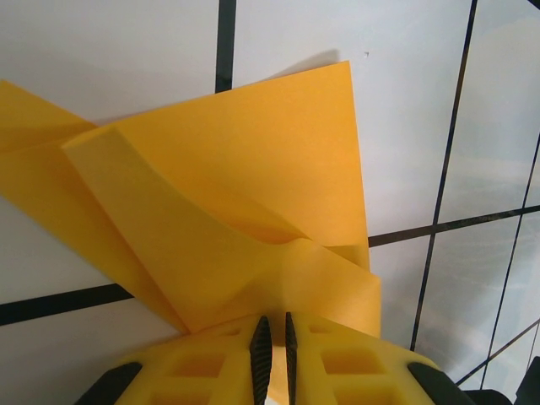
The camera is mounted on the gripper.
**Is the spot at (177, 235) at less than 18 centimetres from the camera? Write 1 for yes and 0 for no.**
1

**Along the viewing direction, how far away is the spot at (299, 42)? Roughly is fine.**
Approx. 8 centimetres

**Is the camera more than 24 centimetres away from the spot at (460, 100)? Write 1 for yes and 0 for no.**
0

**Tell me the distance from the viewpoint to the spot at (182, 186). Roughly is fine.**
Approx. 7 centimetres

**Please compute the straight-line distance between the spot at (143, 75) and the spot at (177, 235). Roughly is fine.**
Approx. 3 centimetres

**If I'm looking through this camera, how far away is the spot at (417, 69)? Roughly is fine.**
Approx. 11 centimetres

